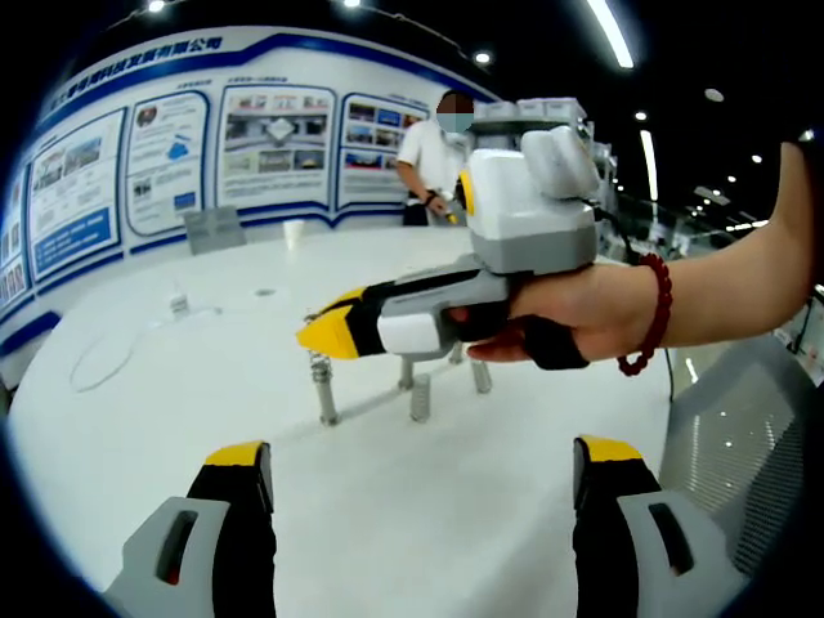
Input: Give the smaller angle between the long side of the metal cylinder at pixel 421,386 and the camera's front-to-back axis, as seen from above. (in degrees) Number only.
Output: 1
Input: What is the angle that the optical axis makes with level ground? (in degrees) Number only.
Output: 24
